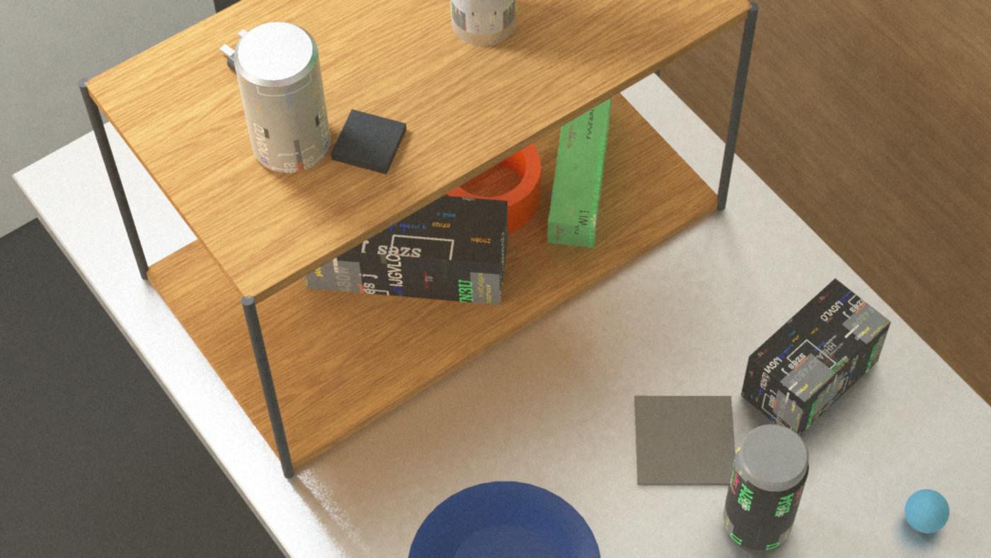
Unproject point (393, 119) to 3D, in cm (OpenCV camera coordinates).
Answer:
(-8.6, -13.5, 154.9)

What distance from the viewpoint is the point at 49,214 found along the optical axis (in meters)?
1.876

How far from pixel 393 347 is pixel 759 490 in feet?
1.313

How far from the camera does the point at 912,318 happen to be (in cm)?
240.4

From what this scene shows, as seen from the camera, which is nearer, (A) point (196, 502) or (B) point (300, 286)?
(B) point (300, 286)

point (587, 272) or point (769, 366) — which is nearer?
point (769, 366)

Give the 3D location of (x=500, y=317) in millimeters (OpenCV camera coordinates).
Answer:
(5, 38, 1789)

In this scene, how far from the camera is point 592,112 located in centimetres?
187.5

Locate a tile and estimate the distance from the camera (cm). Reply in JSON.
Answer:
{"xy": [684, 440], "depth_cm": 172.3}

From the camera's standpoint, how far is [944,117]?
6.892ft

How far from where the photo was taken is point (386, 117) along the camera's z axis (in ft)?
5.087

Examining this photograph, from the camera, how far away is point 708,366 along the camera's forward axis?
1.771m

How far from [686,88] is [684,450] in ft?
3.231

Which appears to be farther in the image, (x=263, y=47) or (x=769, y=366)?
(x=769, y=366)

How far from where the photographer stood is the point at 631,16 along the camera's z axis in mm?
1607

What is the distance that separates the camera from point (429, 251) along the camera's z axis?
1.743m

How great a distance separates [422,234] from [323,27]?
0.246 meters

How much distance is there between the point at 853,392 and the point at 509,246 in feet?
1.203
